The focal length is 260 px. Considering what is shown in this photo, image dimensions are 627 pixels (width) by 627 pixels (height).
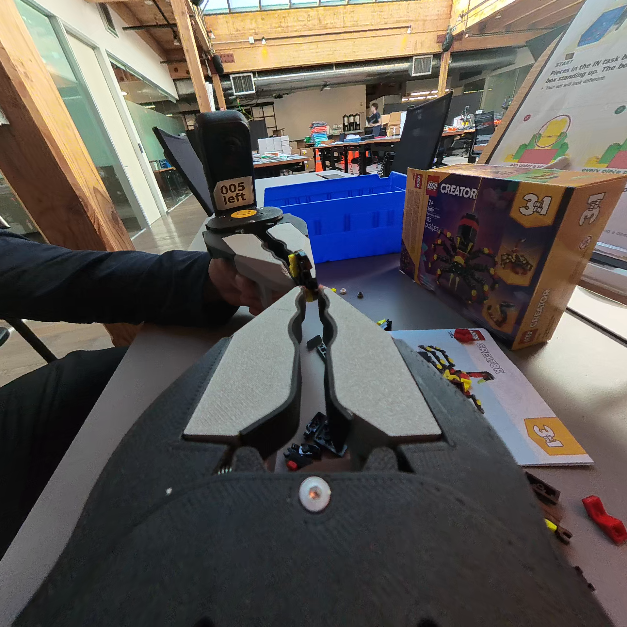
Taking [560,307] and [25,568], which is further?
[560,307]

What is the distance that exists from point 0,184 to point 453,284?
419.3 cm

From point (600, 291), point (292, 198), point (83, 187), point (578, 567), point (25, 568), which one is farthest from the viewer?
point (83, 187)

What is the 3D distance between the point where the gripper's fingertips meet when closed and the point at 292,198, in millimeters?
481

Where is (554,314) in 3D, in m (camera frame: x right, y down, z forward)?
(0.211, 0.001, 0.230)

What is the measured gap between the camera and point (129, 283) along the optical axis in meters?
0.319

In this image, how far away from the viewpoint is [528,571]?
41 millimetres

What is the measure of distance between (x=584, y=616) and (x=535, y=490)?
0.146 metres

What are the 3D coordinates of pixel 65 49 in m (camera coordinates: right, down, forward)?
(-2.814, -2.992, 2.981)

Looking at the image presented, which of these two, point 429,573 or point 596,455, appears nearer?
point 429,573

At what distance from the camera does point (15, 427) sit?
1.061 feet

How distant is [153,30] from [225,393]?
25.696ft

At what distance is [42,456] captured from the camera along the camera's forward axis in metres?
0.317

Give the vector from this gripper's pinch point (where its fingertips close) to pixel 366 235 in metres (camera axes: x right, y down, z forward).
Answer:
(0.088, -0.114, 0.280)

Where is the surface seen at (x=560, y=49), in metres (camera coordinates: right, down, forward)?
(0.262, -0.281, 0.280)

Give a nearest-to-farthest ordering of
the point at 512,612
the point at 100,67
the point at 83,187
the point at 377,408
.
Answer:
the point at 512,612 < the point at 377,408 < the point at 83,187 < the point at 100,67

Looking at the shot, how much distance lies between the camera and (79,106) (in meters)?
3.282

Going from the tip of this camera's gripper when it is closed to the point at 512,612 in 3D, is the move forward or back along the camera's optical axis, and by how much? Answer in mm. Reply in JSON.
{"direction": "back", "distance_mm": 115}

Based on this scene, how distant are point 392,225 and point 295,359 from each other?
39.7cm

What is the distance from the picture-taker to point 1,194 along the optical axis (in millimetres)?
2591

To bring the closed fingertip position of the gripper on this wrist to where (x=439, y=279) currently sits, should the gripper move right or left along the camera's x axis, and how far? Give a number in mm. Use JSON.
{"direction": "right", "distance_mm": 152}

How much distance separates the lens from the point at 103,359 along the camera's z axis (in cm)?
42.0

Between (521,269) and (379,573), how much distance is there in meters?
0.247

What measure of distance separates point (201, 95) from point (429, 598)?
544.3cm

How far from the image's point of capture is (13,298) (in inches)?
12.05

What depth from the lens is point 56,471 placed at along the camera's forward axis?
0.192 meters

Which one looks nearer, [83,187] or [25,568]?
[25,568]
